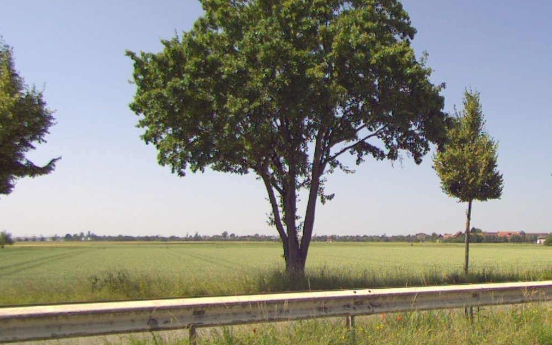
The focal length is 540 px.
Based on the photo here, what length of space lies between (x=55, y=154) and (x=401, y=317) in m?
15.5

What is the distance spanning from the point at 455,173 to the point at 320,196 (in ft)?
27.6

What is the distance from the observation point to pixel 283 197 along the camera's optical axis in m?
20.9

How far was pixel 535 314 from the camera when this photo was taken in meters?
6.82

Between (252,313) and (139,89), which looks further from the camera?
(139,89)

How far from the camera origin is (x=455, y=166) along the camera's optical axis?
25326mm

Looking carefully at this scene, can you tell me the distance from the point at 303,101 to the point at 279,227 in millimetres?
6036

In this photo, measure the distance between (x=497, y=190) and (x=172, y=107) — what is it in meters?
16.9

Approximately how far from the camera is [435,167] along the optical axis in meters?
27.9

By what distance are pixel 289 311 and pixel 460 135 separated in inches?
886

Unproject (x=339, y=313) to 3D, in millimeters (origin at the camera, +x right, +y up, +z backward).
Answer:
(820, -1748, -6795)

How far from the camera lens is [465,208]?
26420 millimetres

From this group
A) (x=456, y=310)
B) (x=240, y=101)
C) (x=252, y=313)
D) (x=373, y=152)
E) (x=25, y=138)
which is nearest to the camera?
(x=252, y=313)

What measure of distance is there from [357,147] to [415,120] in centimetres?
270

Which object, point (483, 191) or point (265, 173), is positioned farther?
point (483, 191)

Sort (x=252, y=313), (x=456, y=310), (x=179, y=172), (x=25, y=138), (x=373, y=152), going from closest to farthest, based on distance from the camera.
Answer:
(x=252, y=313) < (x=456, y=310) < (x=179, y=172) < (x=25, y=138) < (x=373, y=152)

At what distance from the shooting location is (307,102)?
16.6 m

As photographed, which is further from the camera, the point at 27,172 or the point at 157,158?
the point at 157,158

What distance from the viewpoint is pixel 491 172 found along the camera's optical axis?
1025 inches

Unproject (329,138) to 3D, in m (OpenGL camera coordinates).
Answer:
(2.04, 1.23, -20.16)

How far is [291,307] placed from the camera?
6230 millimetres

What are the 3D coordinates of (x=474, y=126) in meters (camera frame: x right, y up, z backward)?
(10.24, 2.34, -26.80)

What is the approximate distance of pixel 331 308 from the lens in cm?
636
